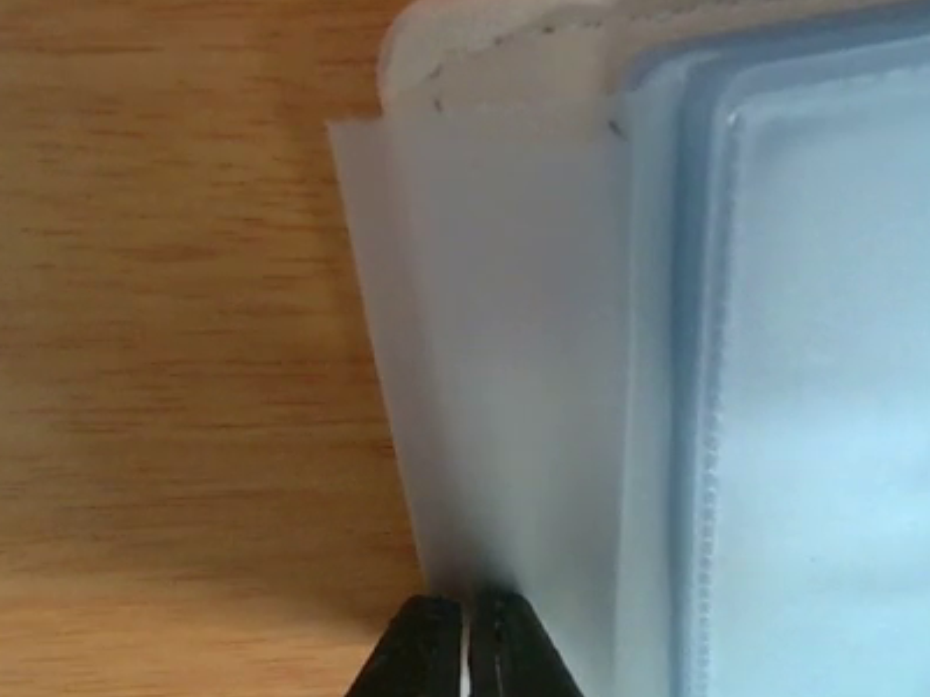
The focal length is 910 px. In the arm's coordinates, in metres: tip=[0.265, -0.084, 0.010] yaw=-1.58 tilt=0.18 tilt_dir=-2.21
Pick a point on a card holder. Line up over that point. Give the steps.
Card holder: at (789, 328)
Spot straight below the gripper: (466, 645)
Error right in the image ≈ 0.024 m
Error up in the image ≈ 0.042 m
Image right, in the arm's axes = (cos(yaw), sin(yaw)) = (cos(-1.58), sin(-1.58)) = (-0.009, -1.000)
Image up, in the arm's axes = (-sin(yaw), cos(yaw)) = (1.000, -0.009)
Move = error right * image right + error up * image up = 0.024 * (-0.009, -1.000) + 0.042 * (1.000, -0.009) = (0.042, -0.024) m
Target = tip + move = (0.265, -0.084) + (0.042, -0.024) = (0.307, -0.108) m
Length of the move = sqrt(0.042^2 + (-0.024)^2) = 0.048 m
Lined up to begin with (within 0.02 m)? 0.048 >= 0.02, so no
